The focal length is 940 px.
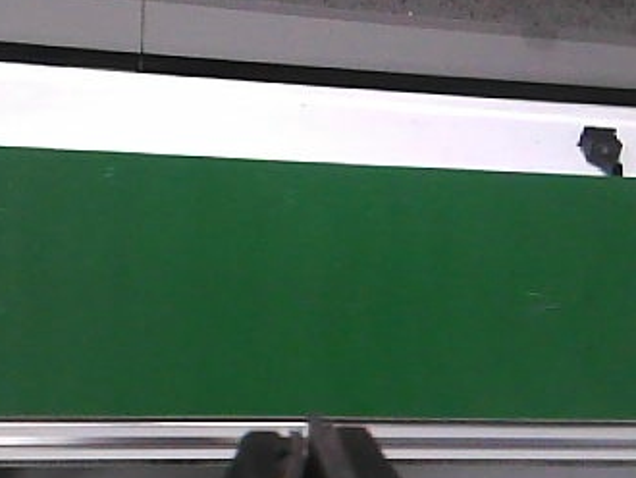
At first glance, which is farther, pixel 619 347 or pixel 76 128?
pixel 76 128

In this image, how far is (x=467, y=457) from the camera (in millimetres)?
349

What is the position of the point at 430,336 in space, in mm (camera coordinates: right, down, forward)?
(44, 38, 368)

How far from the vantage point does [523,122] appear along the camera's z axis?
628 millimetres

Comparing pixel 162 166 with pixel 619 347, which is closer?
pixel 619 347

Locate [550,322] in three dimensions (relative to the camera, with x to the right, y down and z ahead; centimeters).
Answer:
(9.4, 3.4, 38.4)

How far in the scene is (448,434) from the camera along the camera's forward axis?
339 mm

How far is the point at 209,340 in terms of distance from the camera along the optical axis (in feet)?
1.15

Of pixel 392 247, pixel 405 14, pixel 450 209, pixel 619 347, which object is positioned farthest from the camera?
pixel 405 14

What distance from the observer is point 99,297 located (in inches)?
14.08

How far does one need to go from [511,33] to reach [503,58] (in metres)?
0.03

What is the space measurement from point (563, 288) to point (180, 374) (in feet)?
0.56

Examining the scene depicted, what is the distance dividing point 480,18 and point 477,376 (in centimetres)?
31.2

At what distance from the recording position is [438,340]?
367 mm

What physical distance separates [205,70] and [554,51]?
0.23m

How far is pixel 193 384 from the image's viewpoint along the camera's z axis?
0.33 m

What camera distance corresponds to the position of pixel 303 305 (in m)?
0.37

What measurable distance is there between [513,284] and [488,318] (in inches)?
1.00

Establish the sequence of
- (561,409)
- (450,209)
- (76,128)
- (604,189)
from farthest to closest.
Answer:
(76,128) > (604,189) > (450,209) > (561,409)

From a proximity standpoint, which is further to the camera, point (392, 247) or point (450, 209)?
point (450, 209)

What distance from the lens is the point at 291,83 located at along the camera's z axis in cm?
62.5

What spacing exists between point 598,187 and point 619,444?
147 mm

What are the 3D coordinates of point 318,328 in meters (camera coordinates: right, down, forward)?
(0.000, 0.035, 0.363)
